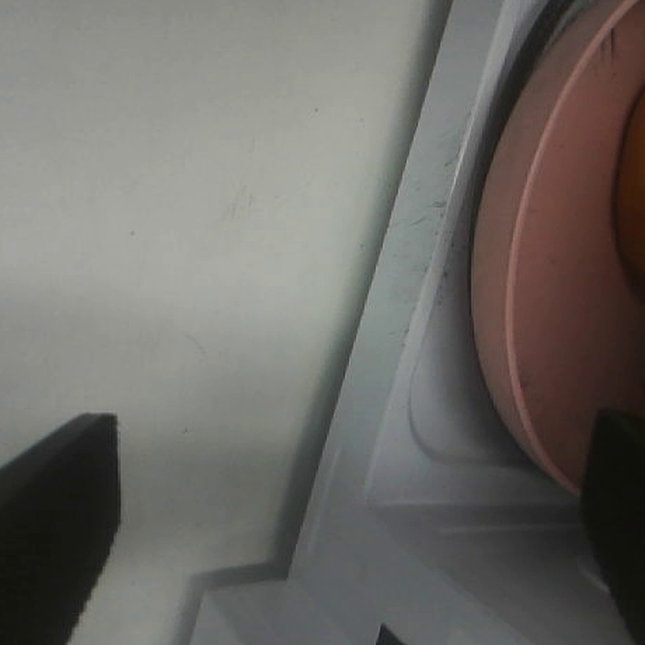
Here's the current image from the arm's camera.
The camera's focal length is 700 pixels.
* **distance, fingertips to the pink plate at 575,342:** 7.2 in
